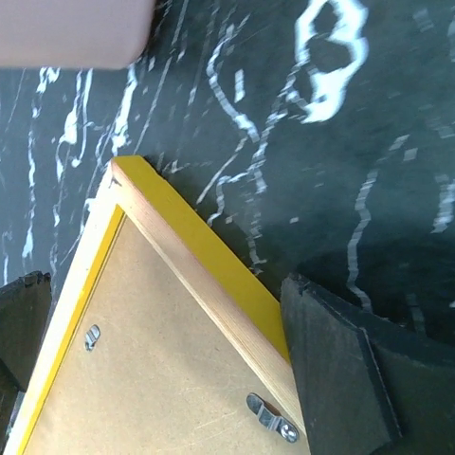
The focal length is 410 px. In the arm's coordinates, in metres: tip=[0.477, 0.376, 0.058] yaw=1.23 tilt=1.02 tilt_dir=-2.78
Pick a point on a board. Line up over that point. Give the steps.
Board: pixel (142, 395)
Spot straight below the gripper: (192, 272)
Offset right in the picture: about -0.055 m
Offset up in the picture: about -0.083 m
Picture right, in the arm's axes = (cos(yaw), sin(yaw)) = (cos(1.23), sin(1.23)) = (0.334, 0.942)
Picture up, in the arm's axes = (-sin(yaw), cos(yaw)) = (-0.942, 0.334)
Move = offset right * picture right + offset up * picture up = -0.055 * (0.334, 0.942) + (-0.083) * (-0.942, 0.334) = (0.060, -0.080) m
New position = tip + move = (0.477, 0.376) + (0.060, -0.080) = (0.537, 0.296) m
Distance to move = sqrt(0.060^2 + (-0.080)^2) = 0.100 m
Lined up before moving (within 0.02 m)? 0.100 >= 0.02, so no
